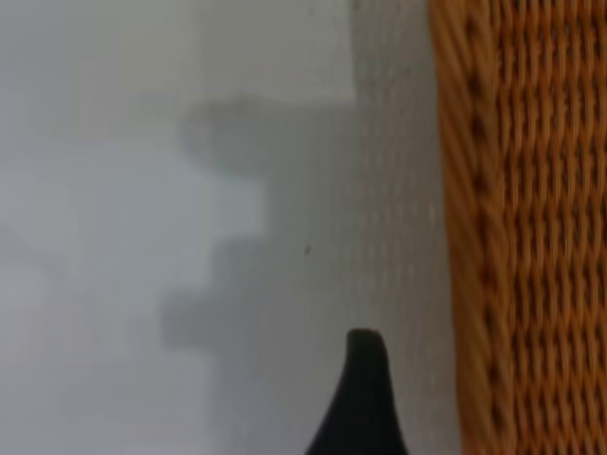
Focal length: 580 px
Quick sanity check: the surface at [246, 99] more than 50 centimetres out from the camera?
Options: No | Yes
No
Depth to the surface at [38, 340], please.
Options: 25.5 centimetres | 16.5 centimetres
25.5 centimetres
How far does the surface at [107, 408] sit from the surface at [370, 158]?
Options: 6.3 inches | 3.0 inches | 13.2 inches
6.3 inches
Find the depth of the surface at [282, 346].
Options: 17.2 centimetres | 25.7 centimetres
25.7 centimetres
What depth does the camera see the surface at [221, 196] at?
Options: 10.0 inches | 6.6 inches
10.0 inches
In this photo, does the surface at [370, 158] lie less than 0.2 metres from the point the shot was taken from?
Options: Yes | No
No
